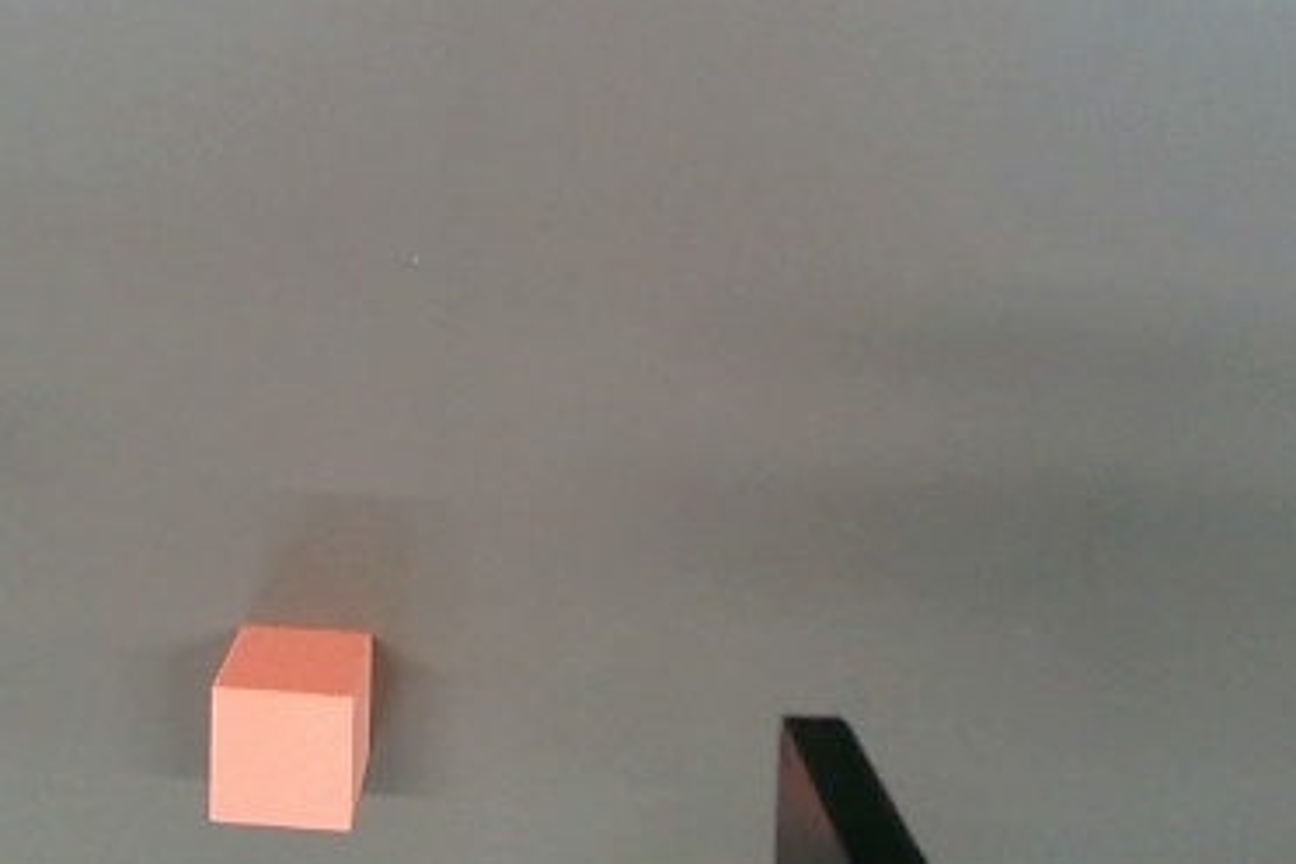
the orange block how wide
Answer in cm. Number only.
6.4

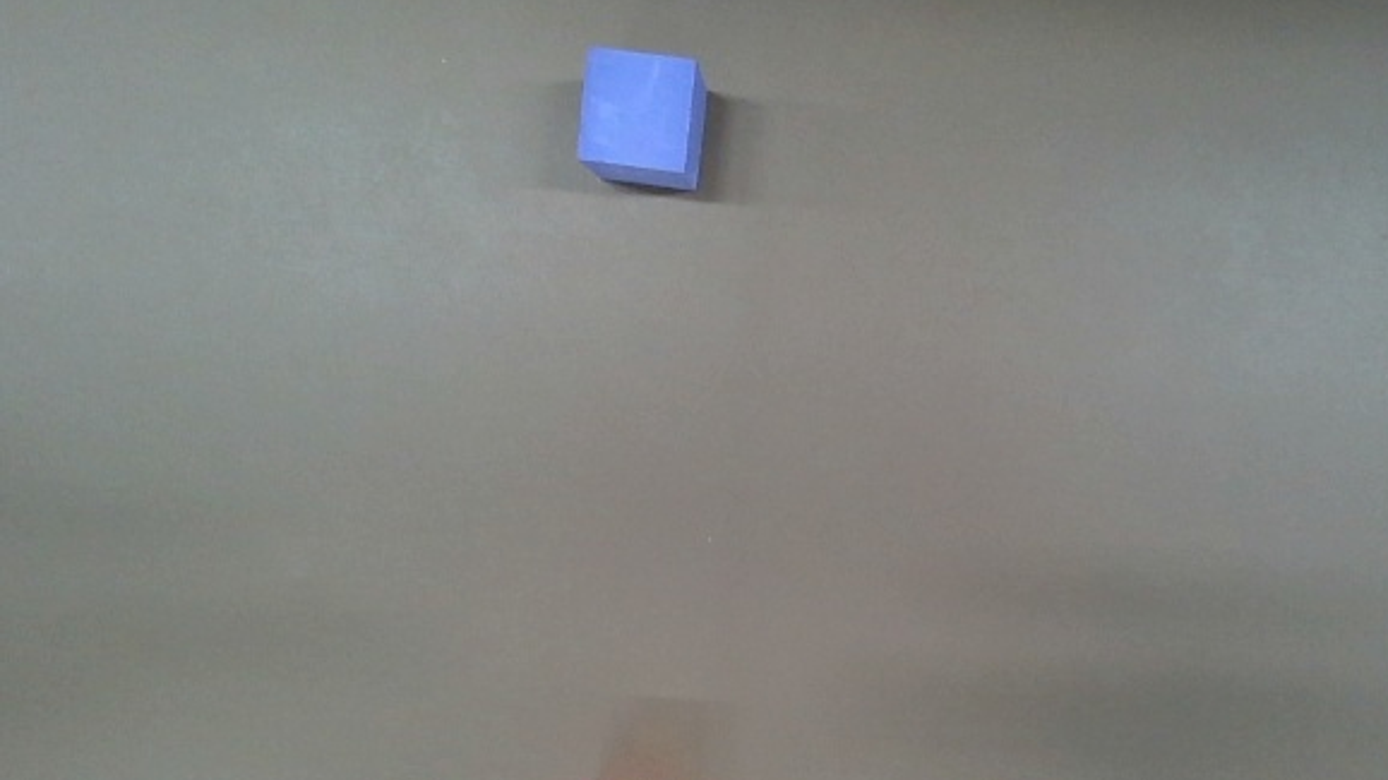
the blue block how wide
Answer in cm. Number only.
6.5

